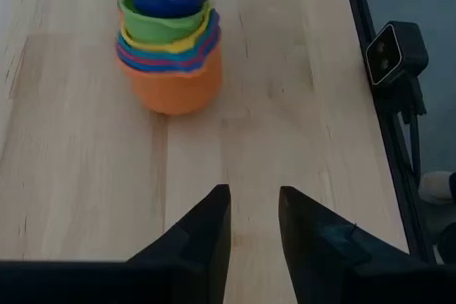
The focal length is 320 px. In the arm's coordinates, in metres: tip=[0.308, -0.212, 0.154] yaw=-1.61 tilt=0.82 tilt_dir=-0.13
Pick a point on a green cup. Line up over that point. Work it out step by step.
Green cup: at (152, 30)
Going straight down, the gripper lands at: (225, 264)
Gap right in the image ~ -0.058 m
Gap up in the image ~ 0.139 m
Image right, in the arm's axes = (cos(yaw), sin(yaw)) = (cos(-1.61), sin(-1.61)) = (-0.039, -0.999)
Image up, in the arm's axes = (-sin(yaw), cos(yaw)) = (0.999, -0.039)
Move = gap right * image right + gap up * image up = -0.058 * (-0.039, -0.999) + 0.139 * (0.999, -0.039) = (0.141, 0.053) m
New position = tip + move = (0.308, -0.212) + (0.141, 0.053) = (0.449, -0.159) m
Length of the move = sqrt(0.141**2 + 0.053**2) = 0.151 m
Lined up before moving (within 0.02 m)? 0.151 >= 0.02, so no
